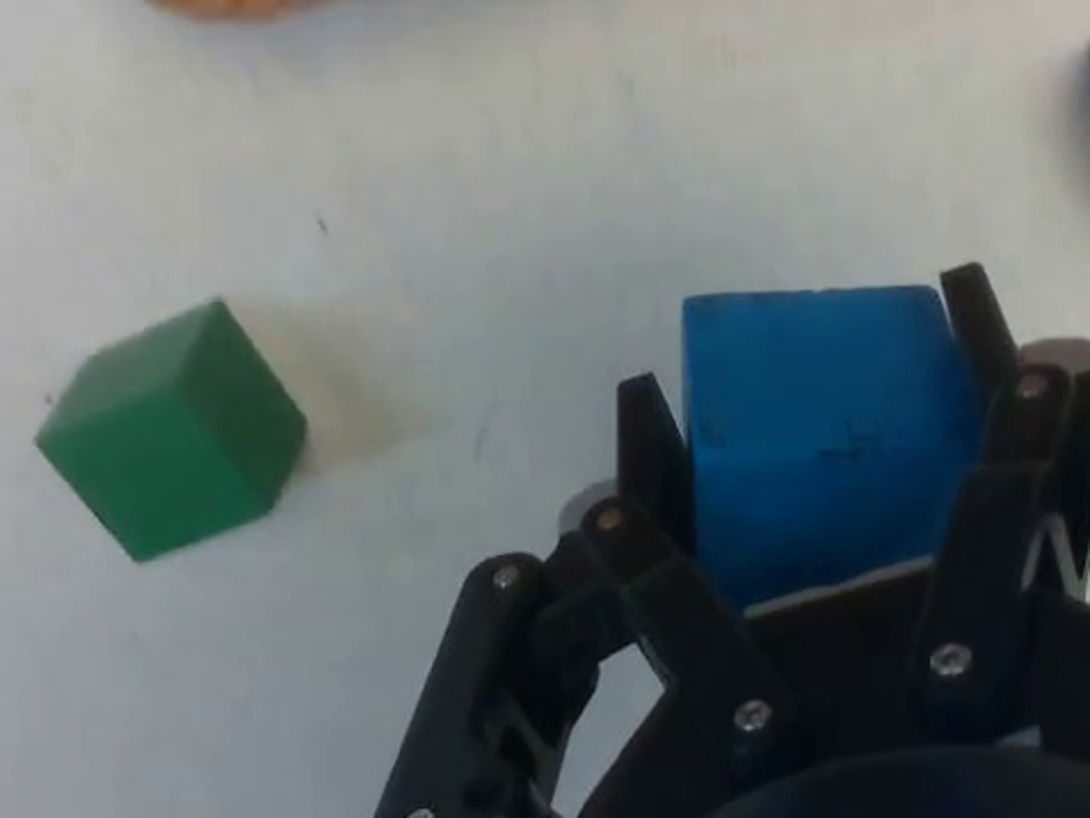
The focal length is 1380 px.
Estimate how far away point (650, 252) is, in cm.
40.6
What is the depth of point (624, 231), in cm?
40.2
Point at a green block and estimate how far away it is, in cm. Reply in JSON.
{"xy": [174, 432], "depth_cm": 39.2}
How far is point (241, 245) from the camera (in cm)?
41.0
